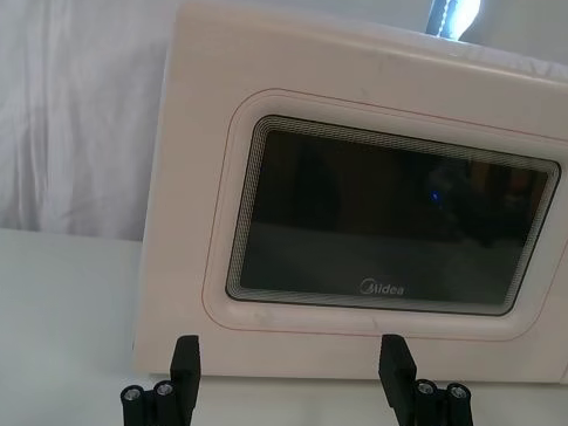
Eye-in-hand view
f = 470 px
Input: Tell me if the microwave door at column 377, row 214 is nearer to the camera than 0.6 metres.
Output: yes
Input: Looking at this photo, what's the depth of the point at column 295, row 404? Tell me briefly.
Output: Around 0.33 metres.
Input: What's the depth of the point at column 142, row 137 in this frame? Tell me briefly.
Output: It's about 0.58 metres away.
